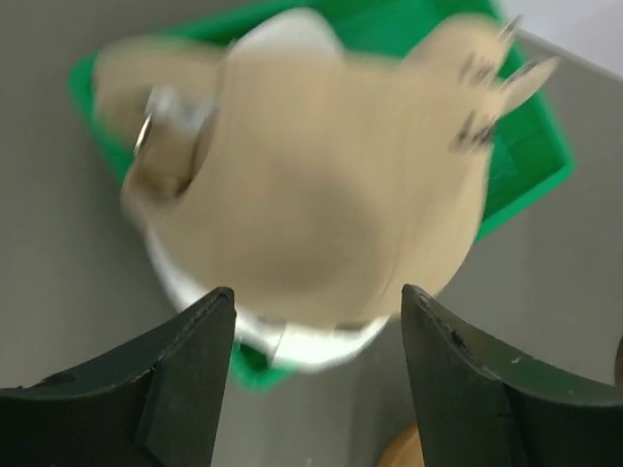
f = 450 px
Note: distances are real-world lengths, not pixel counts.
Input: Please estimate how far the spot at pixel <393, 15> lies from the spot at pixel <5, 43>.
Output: around 33.8 centimeters
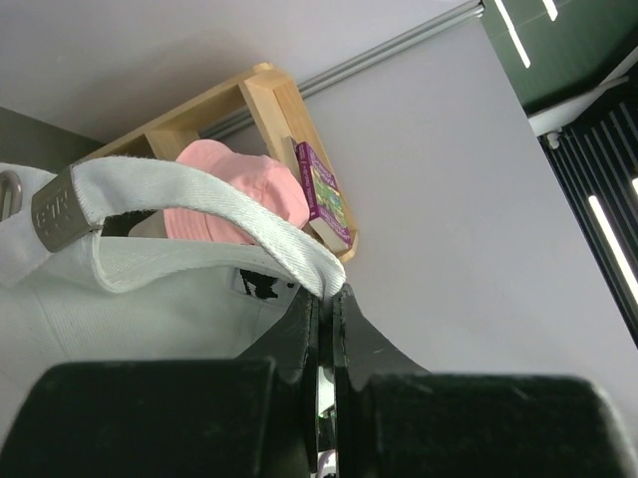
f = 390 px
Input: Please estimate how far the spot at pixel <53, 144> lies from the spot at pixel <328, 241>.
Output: around 60.2 centimeters
